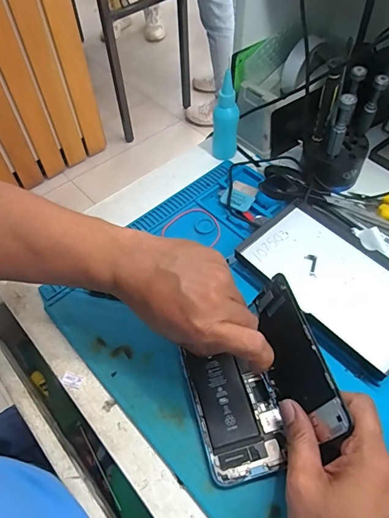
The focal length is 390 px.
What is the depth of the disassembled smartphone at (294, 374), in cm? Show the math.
Opposite edges: (258, 294), (327, 465)
Physical size parallel to the image plane ≈ 16.0 cm
Size in pixels = √((327 - 258)² + (465 - 294)²) = 184 px
Depth = focal length · physical size / size in pixels = 390 · 16.0 / 184 = 33.9 cm
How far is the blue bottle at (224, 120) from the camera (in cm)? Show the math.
Opposite edges: (228, 69), (224, 160)
Physical size parallel to the image plane ≈ 12.3 cm
Size in pixels = √((228 - 224)² + (160 - 69)²) = 91 px
Depth = focal length · physical size / size in pixels = 390 · 12.3 / 91 = 52.7 cm
